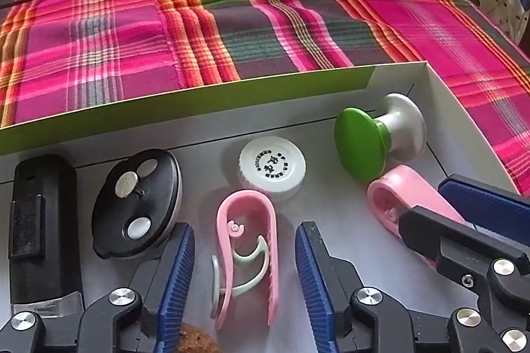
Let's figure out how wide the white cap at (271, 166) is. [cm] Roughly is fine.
3 cm

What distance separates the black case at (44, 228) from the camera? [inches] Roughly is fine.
4 in

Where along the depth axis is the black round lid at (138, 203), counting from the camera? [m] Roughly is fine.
0.11 m

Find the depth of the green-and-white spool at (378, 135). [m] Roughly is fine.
0.13 m

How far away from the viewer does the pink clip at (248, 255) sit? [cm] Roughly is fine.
11 cm

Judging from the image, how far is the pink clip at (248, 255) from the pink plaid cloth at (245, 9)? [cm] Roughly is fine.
17 cm

